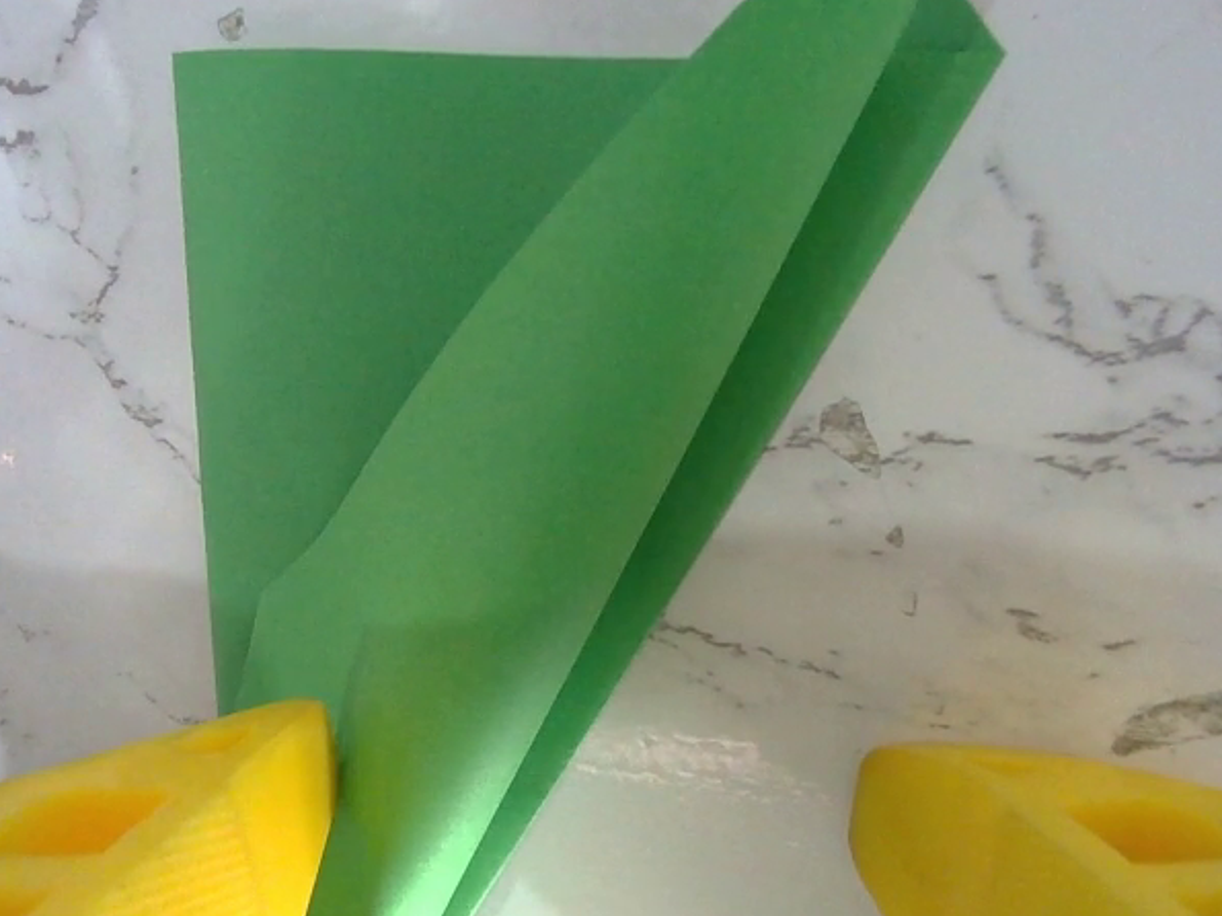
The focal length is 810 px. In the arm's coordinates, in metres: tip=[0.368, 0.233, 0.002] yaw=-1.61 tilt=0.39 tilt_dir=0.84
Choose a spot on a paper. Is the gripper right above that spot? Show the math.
Paper: pixel (471, 409)
Where the gripper would land: (628, 731)
Error right in the picture ≈ -0.014 m
Error up in the picture ≈ 0.039 m
Picture right, in the arm's axes = (cos(yaw), sin(yaw)) = (cos(-1.61), sin(-1.61)) = (-0.039, -0.999)
Picture up, in the arm's axes = (-sin(yaw), cos(yaw)) = (0.999, -0.039)
Move = error right · picture right + error up · picture up = -0.014 · (-0.039, -0.999) + 0.039 · (0.999, -0.039) = (0.040, 0.012) m
Goal = tip + move = (0.368, 0.233) + (0.040, 0.012) = (0.408, 0.245) m
Distance to move = √(0.040² + 0.012²) = 0.042 m
Lined up (within 0.02 m)? 0.042 ≥ 0.02, so no
